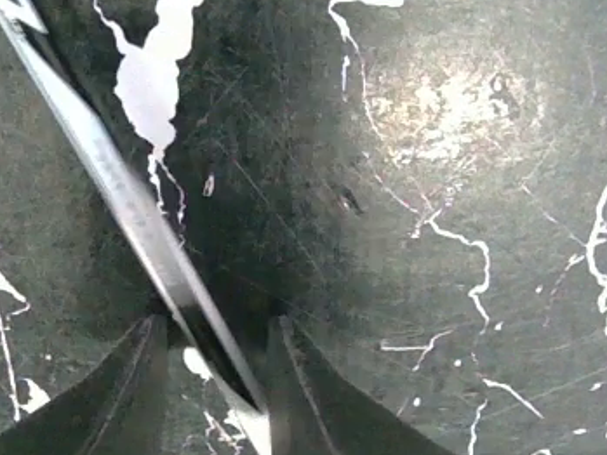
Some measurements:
the spot at <82, 30> z distance from camera:
11.8 centimeters
the spot at <28, 405> camera distance:
15.7 centimeters
the spot at <487, 294> depth:
14.9 centimeters
the spot at <188, 52> camera depth:
12.1 centimeters
the spot at <348, 73> depth from viewpoint:
12.5 centimeters
depth at the spot at <553, 254>:
14.5 centimeters
